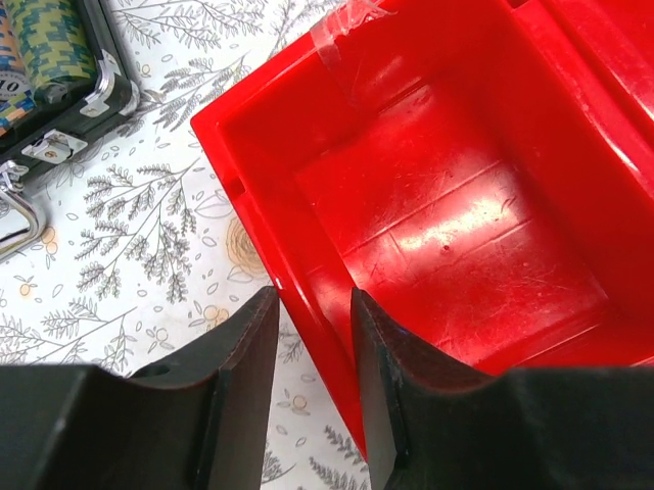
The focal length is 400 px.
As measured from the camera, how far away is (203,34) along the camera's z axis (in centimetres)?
24.6

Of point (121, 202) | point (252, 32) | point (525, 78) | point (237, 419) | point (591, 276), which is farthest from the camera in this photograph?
point (121, 202)

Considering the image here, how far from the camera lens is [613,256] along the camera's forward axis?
15.1 centimetres

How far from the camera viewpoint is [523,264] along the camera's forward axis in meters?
0.19

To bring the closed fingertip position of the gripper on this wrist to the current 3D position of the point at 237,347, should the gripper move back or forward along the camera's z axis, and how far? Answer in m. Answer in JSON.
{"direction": "back", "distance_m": 0.062}

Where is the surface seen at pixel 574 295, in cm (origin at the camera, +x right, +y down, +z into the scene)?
(11.7, 2.1, 18.1)

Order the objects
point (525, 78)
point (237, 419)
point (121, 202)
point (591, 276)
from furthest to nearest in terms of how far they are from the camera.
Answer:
point (121, 202), point (591, 276), point (525, 78), point (237, 419)

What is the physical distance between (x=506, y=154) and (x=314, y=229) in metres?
0.10

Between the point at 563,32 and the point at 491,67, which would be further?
the point at 491,67

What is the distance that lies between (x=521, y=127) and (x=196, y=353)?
0.15m

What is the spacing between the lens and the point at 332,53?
0.482 ft

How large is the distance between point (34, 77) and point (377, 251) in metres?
0.21

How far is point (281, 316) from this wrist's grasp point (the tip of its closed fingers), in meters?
0.08

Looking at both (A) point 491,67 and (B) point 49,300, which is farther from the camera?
(B) point 49,300

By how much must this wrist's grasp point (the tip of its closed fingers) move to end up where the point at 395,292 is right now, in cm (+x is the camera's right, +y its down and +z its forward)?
(4.1, 0.4, 5.5)

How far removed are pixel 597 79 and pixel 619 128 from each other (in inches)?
0.63

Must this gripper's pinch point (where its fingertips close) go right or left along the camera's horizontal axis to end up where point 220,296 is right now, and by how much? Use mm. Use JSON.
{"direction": "left", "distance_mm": 56}

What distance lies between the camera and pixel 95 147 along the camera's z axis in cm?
26.5

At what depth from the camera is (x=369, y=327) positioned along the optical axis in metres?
0.10

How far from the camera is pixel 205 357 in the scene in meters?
0.08

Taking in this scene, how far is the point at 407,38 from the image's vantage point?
0.516ft

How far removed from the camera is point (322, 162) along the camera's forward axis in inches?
8.48

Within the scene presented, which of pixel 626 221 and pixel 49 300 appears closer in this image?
pixel 626 221

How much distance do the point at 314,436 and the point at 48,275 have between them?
0.685 ft

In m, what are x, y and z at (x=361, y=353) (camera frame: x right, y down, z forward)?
(0.010, 0.026, 0.099)

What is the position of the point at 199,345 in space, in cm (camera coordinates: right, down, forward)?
(-2.7, 2.2, 8.9)

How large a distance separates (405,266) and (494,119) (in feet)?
0.26
